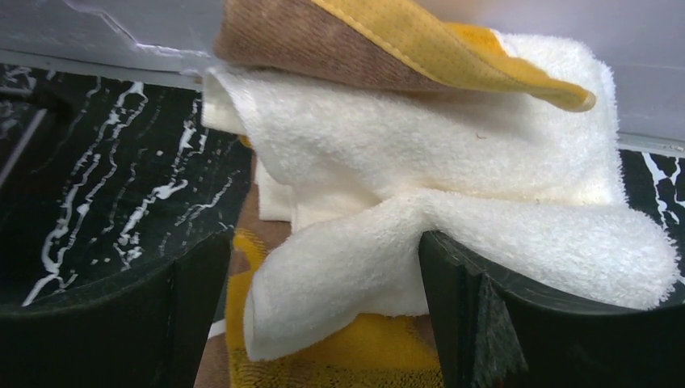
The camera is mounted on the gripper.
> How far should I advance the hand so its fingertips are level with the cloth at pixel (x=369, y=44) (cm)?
The cloth at pixel (x=369, y=44): 2.1 centimeters.
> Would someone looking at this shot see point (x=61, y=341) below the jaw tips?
Yes.
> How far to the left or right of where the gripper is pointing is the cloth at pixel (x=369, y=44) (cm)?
That's 1.7 centimeters right.
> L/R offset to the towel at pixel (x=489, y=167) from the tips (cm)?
For the towel at pixel (x=489, y=167): 6.1 centimeters right.
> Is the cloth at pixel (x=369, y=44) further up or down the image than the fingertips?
The cloth at pixel (x=369, y=44) is further up in the image.
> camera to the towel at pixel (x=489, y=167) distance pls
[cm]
Roughly 12.6 centimeters from the viewpoint.
